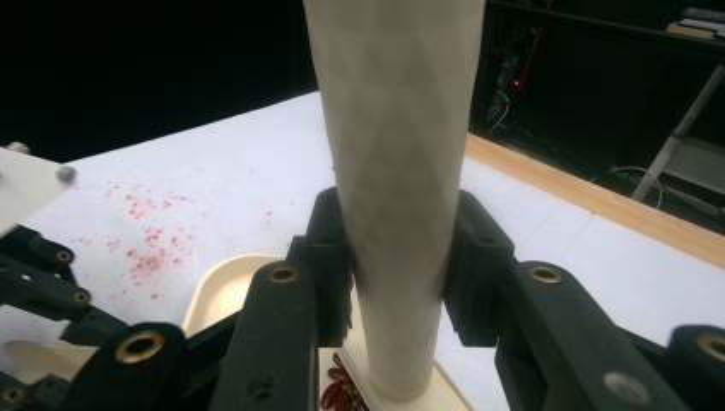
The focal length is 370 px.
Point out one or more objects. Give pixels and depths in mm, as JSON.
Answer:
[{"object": "pale brush handle", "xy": [395, 172], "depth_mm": 63}]

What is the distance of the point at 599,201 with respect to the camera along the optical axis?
40.4cm

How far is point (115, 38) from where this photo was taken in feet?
2.780

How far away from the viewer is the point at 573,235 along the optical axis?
32.7cm

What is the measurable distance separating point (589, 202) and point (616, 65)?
1.316 meters

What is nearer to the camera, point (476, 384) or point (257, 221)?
point (476, 384)

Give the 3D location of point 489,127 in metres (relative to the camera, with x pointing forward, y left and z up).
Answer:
(1.763, -0.608, 0.368)

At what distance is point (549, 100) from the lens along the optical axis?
1.648m

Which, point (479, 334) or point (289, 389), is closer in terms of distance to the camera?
point (289, 389)

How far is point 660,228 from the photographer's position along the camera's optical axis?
37.1 centimetres

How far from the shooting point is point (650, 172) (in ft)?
4.318

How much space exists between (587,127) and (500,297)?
1756mm

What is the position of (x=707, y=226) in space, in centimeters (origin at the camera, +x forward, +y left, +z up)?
(143.5, -134.2, -8.4)

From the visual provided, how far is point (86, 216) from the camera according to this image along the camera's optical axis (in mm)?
302

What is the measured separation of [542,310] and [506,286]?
0.042 ft

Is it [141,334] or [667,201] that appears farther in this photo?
[667,201]

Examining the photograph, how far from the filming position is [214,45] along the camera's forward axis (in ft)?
3.402

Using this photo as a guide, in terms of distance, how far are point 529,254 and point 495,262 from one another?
0.255 m
